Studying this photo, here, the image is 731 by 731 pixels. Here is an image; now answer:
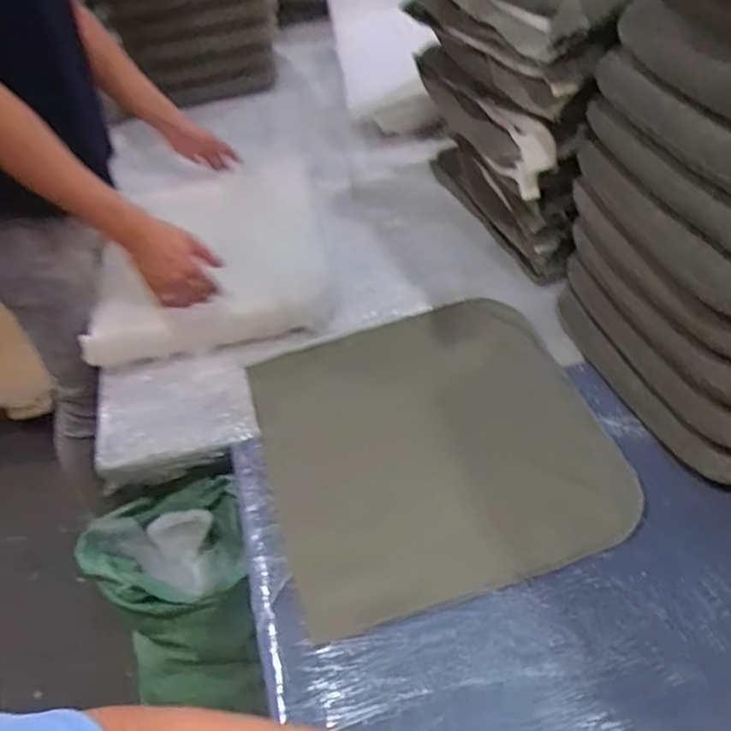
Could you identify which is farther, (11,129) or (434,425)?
(434,425)

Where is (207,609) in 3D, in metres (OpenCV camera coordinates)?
(-0.249, 0.384, 1.077)

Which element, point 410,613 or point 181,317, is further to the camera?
point 181,317

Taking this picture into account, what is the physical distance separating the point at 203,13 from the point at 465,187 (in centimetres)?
78.0

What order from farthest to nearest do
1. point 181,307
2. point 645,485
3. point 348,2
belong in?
point 348,2 → point 181,307 → point 645,485

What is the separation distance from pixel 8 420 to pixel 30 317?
0.868 meters

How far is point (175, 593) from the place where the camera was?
1050 mm

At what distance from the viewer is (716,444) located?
87.1 centimetres

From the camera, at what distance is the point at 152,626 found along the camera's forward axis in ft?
3.514

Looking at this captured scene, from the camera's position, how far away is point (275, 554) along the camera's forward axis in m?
0.869

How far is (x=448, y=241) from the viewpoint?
1.305 metres

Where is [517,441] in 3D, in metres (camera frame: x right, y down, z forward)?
(0.209, 0.104, 0.938)

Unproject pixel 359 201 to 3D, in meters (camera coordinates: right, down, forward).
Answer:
(-0.012, -0.347, 1.443)

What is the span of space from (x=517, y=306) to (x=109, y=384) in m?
0.697

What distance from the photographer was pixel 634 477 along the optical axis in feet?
2.879

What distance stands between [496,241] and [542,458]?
505mm

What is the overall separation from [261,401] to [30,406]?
1.034 metres

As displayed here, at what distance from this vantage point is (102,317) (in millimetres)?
1088

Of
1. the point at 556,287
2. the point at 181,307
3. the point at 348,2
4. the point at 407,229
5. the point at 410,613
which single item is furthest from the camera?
the point at 348,2

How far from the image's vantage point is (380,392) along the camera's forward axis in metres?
1.045

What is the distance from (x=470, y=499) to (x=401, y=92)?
98.3 centimetres

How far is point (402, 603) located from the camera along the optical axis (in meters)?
0.812

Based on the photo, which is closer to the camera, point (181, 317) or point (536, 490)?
point (536, 490)
